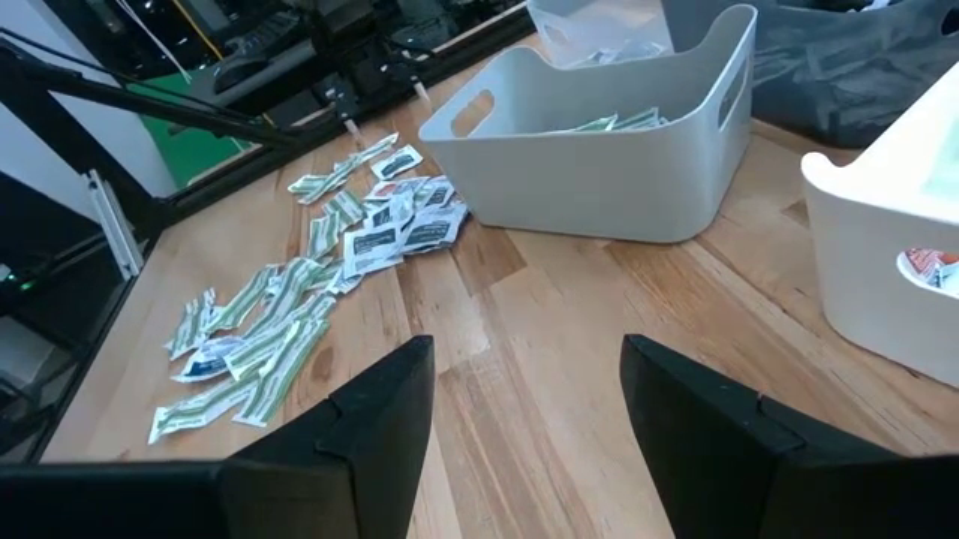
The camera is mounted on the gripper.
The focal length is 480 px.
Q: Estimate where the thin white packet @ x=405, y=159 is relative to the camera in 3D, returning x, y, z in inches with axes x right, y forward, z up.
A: (-3.5, 20.6, 4.8)
